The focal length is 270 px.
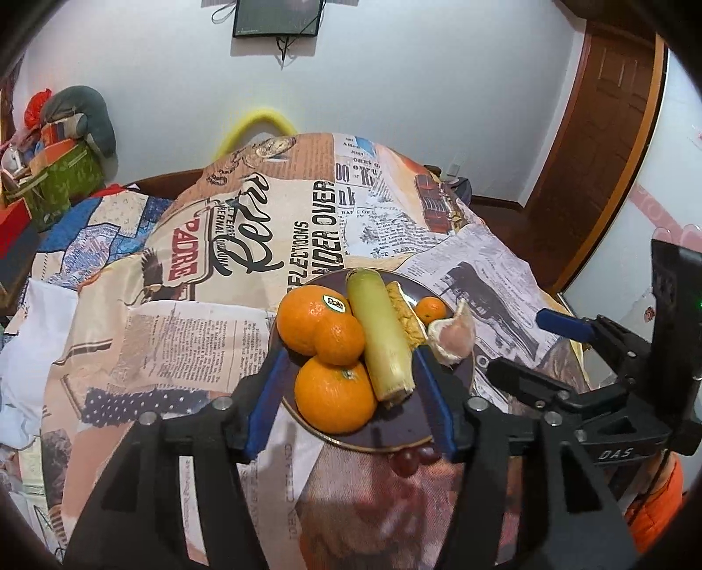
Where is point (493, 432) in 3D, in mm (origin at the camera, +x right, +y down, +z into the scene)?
(40, 42, 61)

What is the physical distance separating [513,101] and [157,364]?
85.44 inches

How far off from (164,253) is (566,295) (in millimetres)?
1623

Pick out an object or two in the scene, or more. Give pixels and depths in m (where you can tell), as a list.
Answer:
- dark round plate (395,432): 0.193 m
- newspaper-print cloth (184,333): 0.214 m
- tiny mandarin (430,310): 0.259 m
- wooden door (601,145)
- small mandarin (339,338): 0.173 m

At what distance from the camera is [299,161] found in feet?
1.706

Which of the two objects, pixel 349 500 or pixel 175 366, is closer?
pixel 349 500

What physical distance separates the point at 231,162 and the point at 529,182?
2311mm

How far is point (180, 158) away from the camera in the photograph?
113.0 centimetres

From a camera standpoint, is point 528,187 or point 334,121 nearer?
point 334,121

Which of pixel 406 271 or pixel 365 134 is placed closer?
pixel 406 271

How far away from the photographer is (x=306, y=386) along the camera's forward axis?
0.572 feet

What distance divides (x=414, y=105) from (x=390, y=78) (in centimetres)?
22.5

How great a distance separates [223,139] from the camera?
1.156m

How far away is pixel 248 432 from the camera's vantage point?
6.8 cm

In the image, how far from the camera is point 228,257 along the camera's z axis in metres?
0.310

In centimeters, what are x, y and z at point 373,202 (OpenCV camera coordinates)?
(4.2, -15.4, 50.2)

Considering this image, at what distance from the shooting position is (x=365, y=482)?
16.1 centimetres

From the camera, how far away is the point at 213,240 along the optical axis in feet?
1.112
